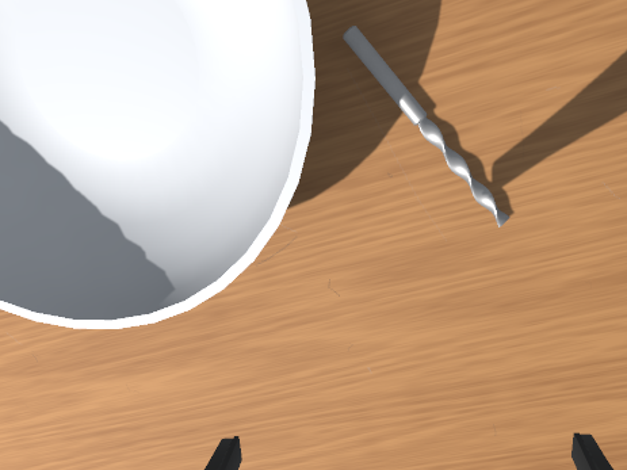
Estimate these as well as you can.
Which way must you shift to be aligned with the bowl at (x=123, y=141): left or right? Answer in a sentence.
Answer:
The bowl at (x=123, y=141) is positioned to the gripper's left.
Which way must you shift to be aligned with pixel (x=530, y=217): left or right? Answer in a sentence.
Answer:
Pixel (x=530, y=217) is positioned to the gripper's right.
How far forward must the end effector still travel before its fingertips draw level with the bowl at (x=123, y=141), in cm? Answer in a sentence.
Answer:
The axial distance from the jaws to the bowl at (x=123, y=141) is 8.1 cm.
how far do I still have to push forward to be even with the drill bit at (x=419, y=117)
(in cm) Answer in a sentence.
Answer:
Depth-wise, along the approach, the drill bit at (x=419, y=117) lies in front of the fingers by 6.9 cm.
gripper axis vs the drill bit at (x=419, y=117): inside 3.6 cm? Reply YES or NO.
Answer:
NO
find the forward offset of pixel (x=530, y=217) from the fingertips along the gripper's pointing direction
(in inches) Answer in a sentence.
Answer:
The forward offset of pixel (x=530, y=217) from the gripper's fingertips along the gripper's pointing direction is 2.7 in.
